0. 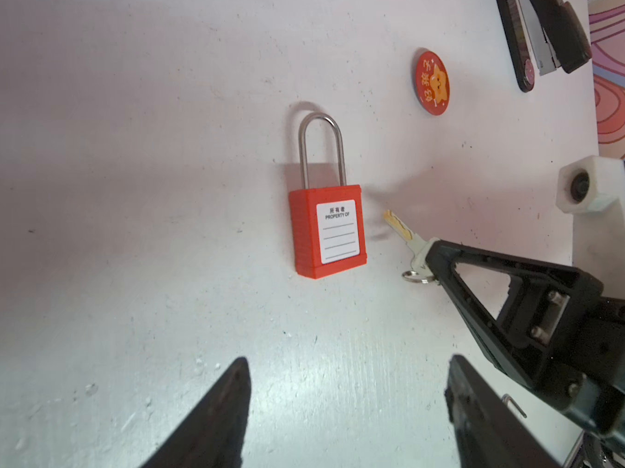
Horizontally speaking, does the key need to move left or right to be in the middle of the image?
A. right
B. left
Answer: B.
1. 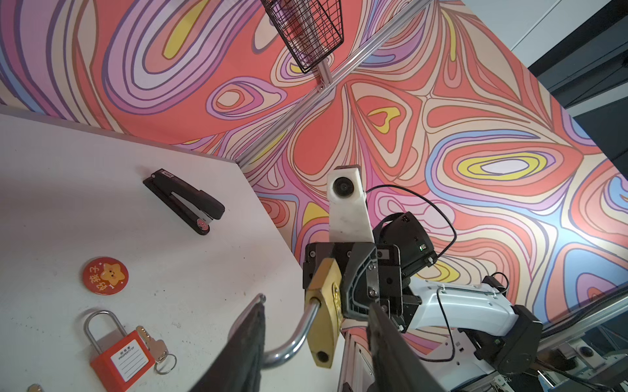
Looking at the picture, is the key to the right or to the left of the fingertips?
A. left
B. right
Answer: A.
